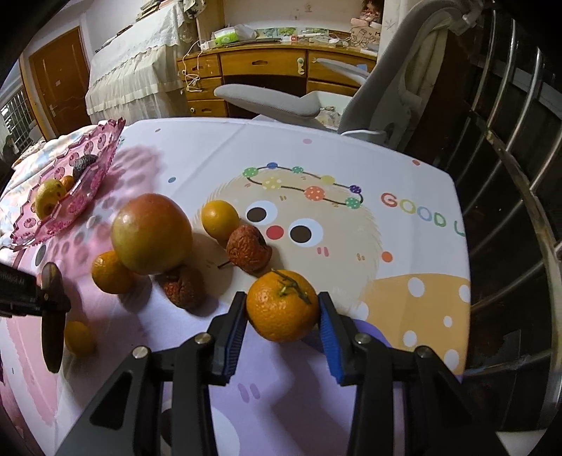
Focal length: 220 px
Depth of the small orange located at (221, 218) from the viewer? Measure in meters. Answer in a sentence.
In this image, the depth of the small orange located at (221, 218) is roughly 0.159 m.
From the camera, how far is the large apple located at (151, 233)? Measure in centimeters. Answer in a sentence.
The large apple located at (151, 233) appears at a camera distance of 11.6 cm.
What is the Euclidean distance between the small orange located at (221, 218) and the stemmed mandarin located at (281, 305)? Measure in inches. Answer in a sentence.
The estimated distance from the stemmed mandarin located at (281, 305) to the small orange located at (221, 218) is 3.5 in.
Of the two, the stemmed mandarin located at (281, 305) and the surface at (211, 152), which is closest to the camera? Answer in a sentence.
Of the stemmed mandarin located at (281, 305) and the surface at (211, 152), the lower depth value goes to the stemmed mandarin located at (281, 305).
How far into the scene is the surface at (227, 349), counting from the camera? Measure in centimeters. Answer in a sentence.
Measured from the camera, the surface at (227, 349) is 7.5 cm away.
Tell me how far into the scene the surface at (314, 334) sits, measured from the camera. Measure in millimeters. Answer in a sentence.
The z-distance from the camera to the surface at (314, 334) is 135 mm.
